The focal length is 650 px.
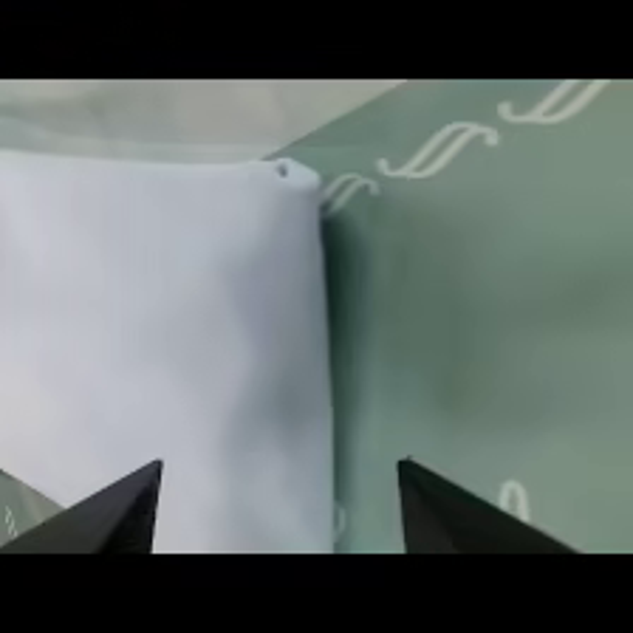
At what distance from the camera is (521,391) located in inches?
6.92

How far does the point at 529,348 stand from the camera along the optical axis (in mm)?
171

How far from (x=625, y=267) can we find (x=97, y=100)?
0.607 ft

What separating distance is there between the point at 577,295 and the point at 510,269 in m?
0.017

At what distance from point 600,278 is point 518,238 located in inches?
0.84

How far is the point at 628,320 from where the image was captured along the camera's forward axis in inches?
6.04

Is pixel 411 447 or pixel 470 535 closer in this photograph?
pixel 470 535

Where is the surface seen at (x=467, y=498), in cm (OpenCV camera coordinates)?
(4.8, 3.7, 16.3)

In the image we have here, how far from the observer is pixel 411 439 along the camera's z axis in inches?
8.01

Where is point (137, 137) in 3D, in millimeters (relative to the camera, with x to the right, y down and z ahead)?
(-49, -77, 231)

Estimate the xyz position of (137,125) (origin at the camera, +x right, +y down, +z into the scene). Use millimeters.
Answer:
(-49, -80, 230)

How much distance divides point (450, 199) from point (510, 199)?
0.016 meters

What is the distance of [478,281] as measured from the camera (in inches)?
6.83

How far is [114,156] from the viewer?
24.0 centimetres

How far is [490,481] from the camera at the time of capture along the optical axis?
19.1 cm

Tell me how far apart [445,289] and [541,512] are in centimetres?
6.9

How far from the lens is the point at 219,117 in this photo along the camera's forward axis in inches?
8.12

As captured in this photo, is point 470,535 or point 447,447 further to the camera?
point 447,447

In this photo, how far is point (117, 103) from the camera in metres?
0.232

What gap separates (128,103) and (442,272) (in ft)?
0.420

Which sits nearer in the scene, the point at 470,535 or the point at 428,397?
the point at 470,535
